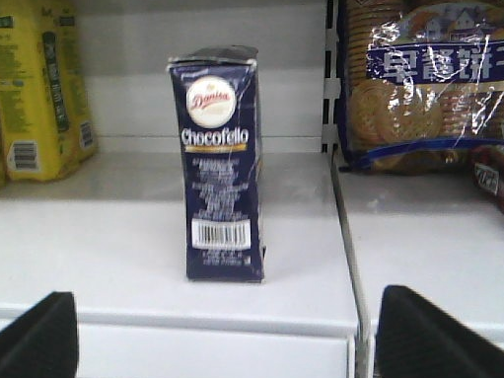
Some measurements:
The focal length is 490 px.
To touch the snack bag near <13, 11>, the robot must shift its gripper 17.7 centimetres to the left, 7.5 centimetres up and 34.6 centimetres forward.
